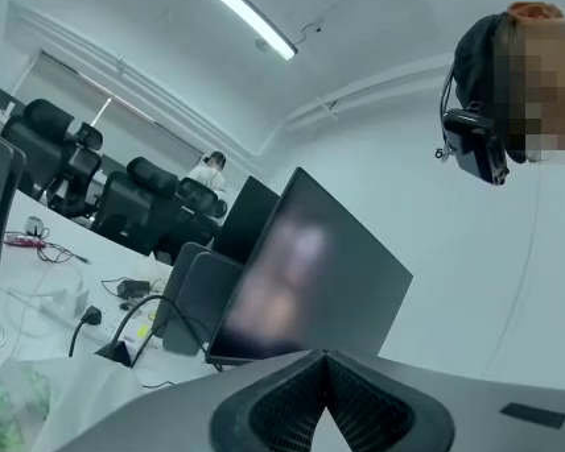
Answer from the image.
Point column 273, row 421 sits 0.06 metres from the camera.
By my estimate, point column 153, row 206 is 1.21 metres from the camera.
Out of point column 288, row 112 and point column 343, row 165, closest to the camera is point column 343, row 165.
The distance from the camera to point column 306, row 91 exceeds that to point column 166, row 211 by 1.18 metres.
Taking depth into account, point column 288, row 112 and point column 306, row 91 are 0.48 metres apart.
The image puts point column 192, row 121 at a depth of 2.44 metres.
